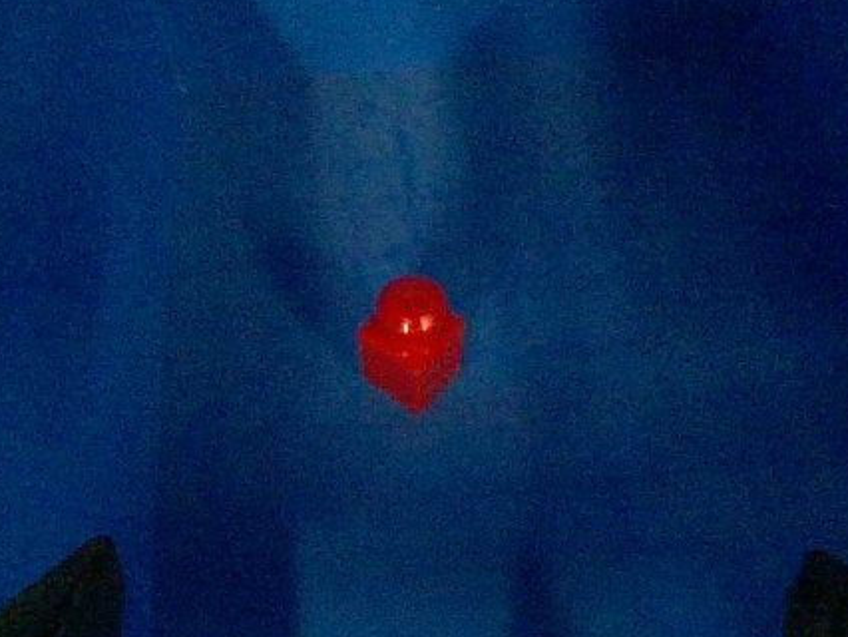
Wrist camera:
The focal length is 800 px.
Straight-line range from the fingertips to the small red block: 0.203 m.
